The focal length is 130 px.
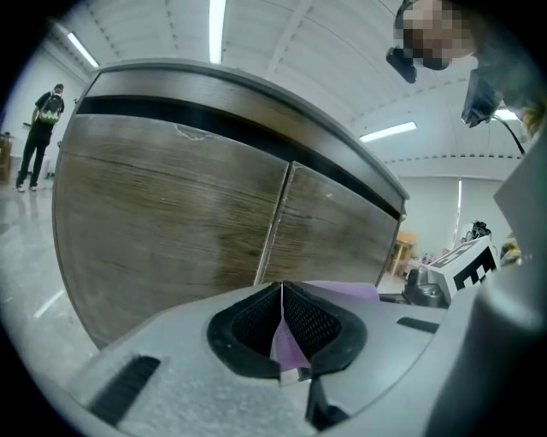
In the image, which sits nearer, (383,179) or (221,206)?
(221,206)

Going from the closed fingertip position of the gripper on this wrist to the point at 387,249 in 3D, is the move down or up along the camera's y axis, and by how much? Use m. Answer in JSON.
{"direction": "down", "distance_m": 0.036}

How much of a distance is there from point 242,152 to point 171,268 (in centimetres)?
16.6

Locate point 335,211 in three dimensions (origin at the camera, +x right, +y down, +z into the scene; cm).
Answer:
(9.4, -1.1, 20.1)

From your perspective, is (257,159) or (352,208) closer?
(257,159)

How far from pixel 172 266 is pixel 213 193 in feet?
0.344

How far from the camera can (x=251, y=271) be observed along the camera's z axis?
0.546ft

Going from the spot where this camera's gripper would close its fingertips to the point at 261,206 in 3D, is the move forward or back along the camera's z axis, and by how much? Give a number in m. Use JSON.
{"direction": "forward", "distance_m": 0.047}

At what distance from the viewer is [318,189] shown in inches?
7.21

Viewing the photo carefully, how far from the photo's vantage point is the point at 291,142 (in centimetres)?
15.6

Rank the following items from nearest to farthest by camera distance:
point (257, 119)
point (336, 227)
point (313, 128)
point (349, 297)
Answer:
1. point (349, 297)
2. point (257, 119)
3. point (313, 128)
4. point (336, 227)

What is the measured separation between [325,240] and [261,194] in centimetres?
12.6

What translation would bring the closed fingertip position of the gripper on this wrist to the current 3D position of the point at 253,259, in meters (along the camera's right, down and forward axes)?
(-0.040, 0.002, 0.055)

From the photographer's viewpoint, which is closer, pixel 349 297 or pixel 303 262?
pixel 349 297

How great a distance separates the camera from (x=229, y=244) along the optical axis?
150 mm

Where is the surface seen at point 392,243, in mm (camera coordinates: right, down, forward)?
(333, 74, 300)

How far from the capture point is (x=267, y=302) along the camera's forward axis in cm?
8.1

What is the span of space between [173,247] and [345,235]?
263mm

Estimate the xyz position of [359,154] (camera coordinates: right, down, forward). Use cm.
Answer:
(14.7, -11.5, 19.9)

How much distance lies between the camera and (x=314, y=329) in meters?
0.063

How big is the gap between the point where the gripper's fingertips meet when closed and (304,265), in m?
0.095

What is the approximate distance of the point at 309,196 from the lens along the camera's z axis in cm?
18.0

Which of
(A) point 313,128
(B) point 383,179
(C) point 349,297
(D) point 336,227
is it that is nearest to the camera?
(C) point 349,297

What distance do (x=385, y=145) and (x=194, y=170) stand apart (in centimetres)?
390.1

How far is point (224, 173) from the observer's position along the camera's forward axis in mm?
135

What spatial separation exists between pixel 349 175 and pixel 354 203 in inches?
2.04

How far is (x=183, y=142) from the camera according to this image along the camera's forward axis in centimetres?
11.2
